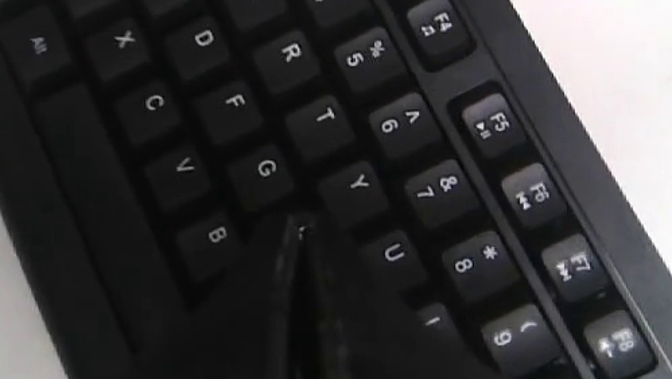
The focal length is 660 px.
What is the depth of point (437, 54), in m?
0.17
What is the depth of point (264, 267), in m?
0.09
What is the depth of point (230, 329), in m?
0.08
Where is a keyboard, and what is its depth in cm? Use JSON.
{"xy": [214, 22], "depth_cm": 17.3}
